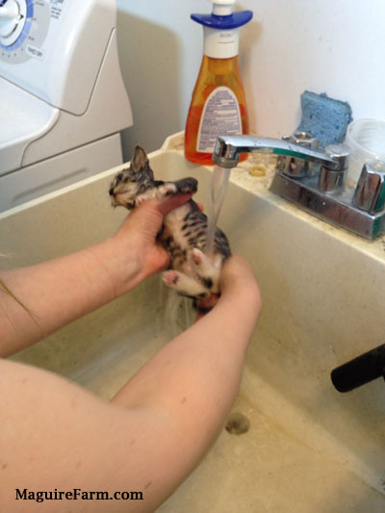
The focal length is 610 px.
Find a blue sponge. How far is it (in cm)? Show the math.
Pixel: (324, 117)
Edges: (300, 96), (345, 136)
Size in pixels = √((345 - 300)² + (136 - 96)²) = 60 px
True size ≈ 8.7 cm
Distance = focal length × true size / size in pixels = 610 × 8.7 / 60 = 88.5 cm
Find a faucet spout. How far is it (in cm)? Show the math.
Pixel: (268, 145)
Edges: (216, 146), (345, 162)
Size in pixels = √((345 - 216)² + (162 - 146)²) = 130 px
True size ≈ 15.4 cm
Distance = focal length × true size / size in pixels = 610 × 15.4 / 130 = 72.3 cm
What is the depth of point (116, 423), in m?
0.613
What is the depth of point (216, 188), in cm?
81.7
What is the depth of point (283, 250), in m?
0.925
